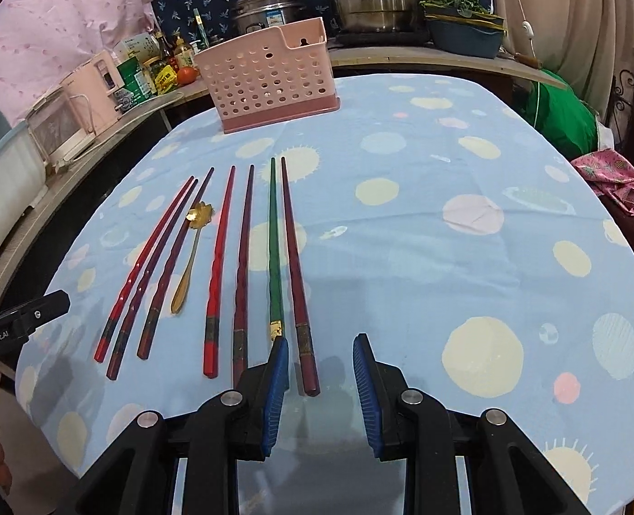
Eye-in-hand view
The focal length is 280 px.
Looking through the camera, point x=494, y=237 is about 16.7 centimetres away.
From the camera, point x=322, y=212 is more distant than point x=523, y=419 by 12.5 centimetres.
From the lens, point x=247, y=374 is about 9.0 centimetres away.
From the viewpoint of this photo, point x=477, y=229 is 17.5 centimetres away.
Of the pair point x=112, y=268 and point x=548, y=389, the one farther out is point x=112, y=268.
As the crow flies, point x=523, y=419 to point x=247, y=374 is 13.1 centimetres.
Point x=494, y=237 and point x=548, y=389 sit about 10.8 centimetres from each other.
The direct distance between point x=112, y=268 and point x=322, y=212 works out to 22.7 centimetres.
